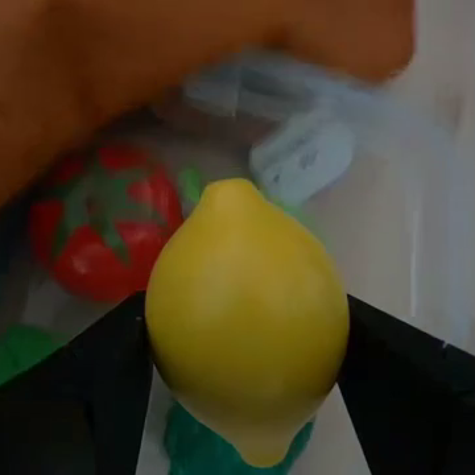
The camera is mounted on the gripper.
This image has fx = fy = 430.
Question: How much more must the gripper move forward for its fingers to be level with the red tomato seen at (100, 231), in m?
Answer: 0.034 m

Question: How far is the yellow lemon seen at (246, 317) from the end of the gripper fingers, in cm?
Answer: 3.2 cm

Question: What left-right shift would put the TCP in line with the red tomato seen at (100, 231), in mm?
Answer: 43 mm left

